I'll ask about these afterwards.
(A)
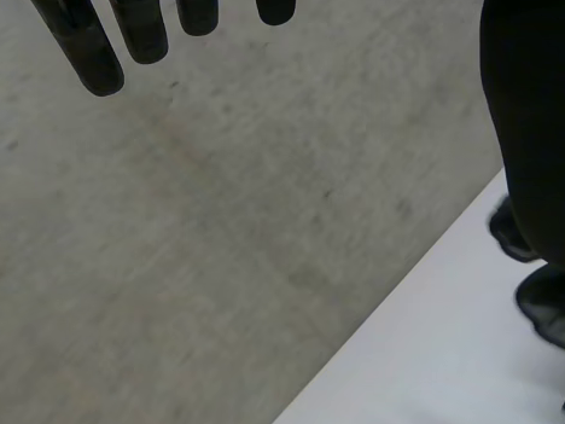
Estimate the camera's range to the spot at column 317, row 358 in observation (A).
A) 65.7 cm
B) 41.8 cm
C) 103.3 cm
A
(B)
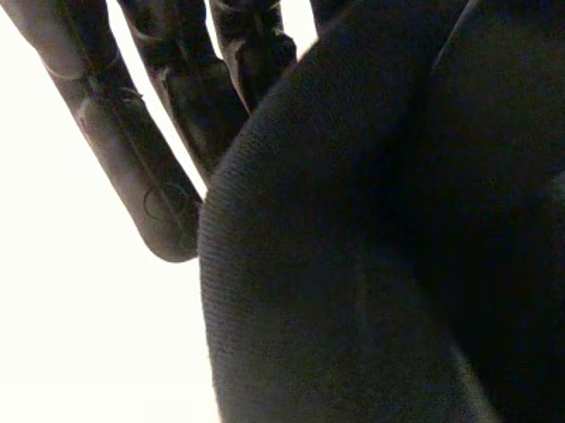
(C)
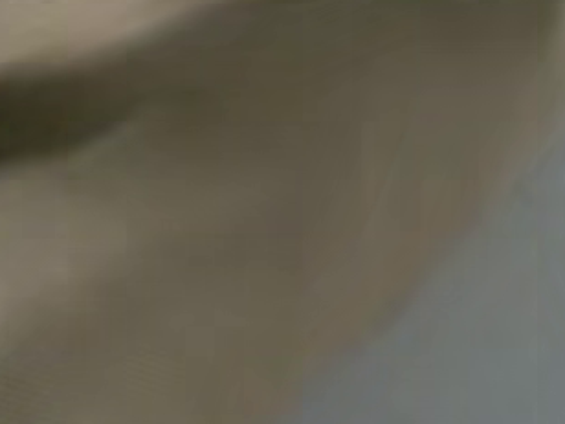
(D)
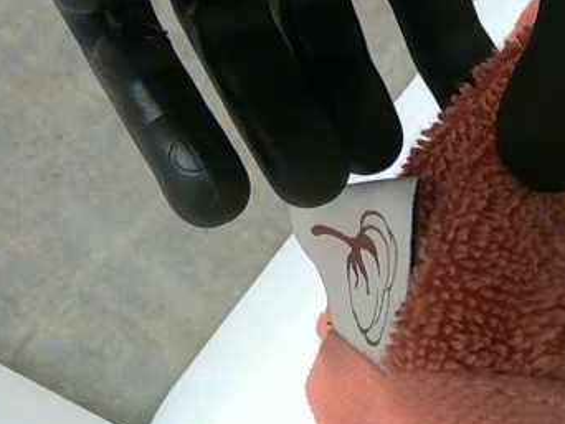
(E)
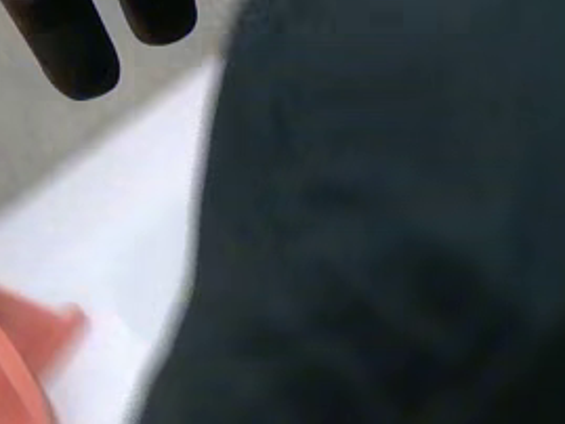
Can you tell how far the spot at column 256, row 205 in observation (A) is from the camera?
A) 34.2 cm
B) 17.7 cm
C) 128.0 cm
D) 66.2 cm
D
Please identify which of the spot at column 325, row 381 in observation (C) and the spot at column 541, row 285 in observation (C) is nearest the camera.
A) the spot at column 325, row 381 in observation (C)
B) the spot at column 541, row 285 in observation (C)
A
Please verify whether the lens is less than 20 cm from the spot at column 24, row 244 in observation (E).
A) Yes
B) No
B
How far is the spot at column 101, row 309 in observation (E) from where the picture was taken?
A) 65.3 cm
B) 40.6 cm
B
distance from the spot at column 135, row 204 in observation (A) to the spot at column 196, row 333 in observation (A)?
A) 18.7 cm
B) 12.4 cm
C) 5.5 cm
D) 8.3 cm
A
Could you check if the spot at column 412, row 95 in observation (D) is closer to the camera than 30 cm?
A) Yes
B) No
B
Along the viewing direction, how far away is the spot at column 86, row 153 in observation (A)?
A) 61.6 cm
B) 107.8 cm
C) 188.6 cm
A
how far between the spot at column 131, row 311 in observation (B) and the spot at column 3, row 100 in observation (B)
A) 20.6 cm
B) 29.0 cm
B
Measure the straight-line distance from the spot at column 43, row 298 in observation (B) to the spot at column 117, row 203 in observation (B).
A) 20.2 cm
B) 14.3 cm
B
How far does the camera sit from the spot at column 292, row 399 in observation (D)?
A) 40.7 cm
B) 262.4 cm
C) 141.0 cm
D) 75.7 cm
A
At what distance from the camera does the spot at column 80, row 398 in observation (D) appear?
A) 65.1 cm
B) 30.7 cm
A
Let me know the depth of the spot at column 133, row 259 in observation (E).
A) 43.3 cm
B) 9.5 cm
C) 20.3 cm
A
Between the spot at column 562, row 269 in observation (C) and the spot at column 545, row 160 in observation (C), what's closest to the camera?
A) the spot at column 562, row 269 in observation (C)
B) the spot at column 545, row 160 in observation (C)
A
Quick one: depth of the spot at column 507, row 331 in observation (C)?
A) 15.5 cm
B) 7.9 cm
A
